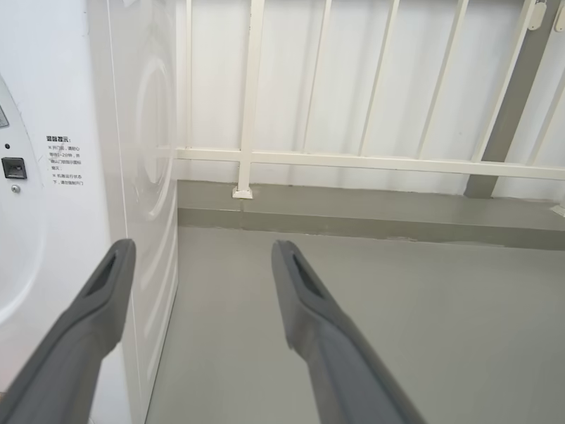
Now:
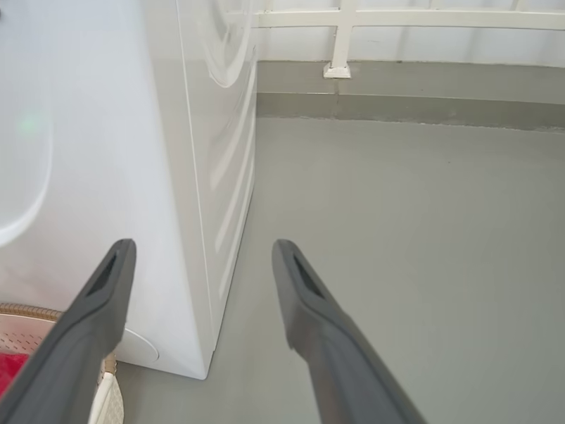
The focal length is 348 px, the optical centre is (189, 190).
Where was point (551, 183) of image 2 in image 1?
[396, 280]
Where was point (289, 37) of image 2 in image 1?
[206, 166]
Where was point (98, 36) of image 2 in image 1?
[79, 209]
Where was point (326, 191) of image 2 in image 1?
[234, 290]
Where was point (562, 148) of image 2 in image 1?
[405, 253]
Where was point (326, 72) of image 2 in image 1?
[234, 194]
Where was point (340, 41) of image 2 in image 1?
[242, 172]
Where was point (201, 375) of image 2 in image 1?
out of view
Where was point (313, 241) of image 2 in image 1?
[223, 332]
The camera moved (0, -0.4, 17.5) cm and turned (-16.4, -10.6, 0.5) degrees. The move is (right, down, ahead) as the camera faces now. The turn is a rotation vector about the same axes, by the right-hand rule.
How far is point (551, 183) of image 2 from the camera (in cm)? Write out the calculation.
Match in image 1: (396, 280)
Lens distortion: too large to triangulate
Depth ≈ 64.9 cm
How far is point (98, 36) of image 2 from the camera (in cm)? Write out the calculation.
Match in image 1: (79, 209)
Lens distortion: small
Corrected for the turn = (79, 209) rotated by (16.4, 10.6, -0.5) degrees = (145, 110)
Parallax in y = 110 - 36 = 74 px
Pixels from centre = 110 - 190 = -80 px
Depth = (focal length · move down - pixels from centre · move ahead) / parallax = (348 · (-0.4) - (-80) · 17.5) / 74 = (-139.2 - (-1400)) / 74 = 1260.8 / 74 = 17.0 cm
